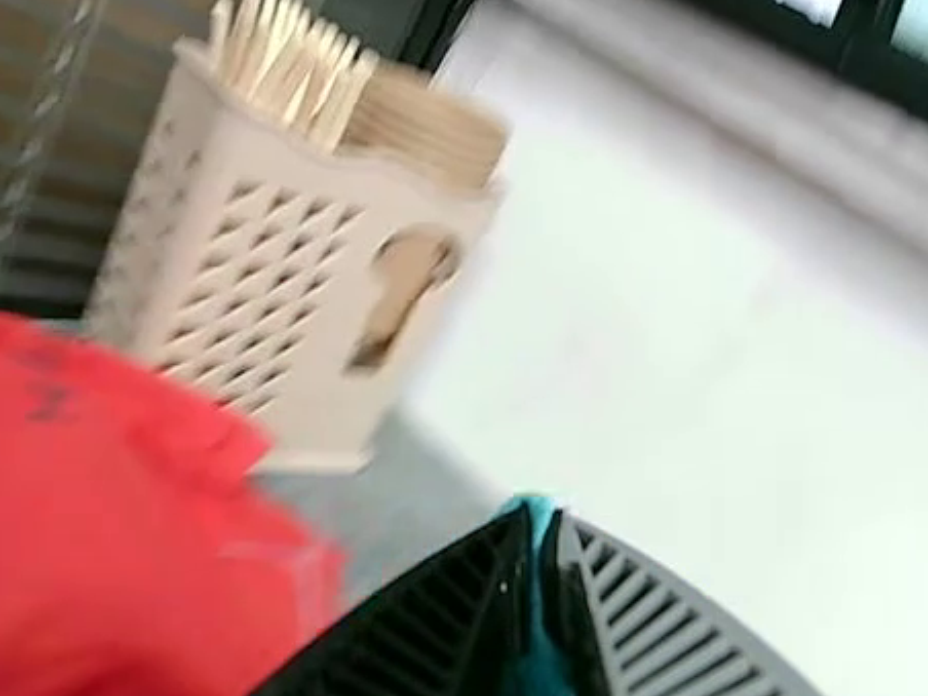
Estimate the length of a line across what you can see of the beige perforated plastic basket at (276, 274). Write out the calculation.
Physical size ≈ 15.0 cm
Edges: (125, 205), (435, 312)
Size in pixels = √((435 − 125)² + (312 − 205)²) = 328 px
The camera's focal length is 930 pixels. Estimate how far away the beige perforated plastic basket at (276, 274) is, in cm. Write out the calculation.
Distance = focal length × physical size / size in pixels = 930 × 15.0 / 328 = 42.5 cm
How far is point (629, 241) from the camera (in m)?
0.55
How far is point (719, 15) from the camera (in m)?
0.50
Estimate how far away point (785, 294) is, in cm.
49.7
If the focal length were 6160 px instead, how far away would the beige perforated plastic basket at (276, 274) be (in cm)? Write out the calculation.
Distance = focal length × physical size / size in pixels = 6160 × 15.0 / 328 = 281.7 cm
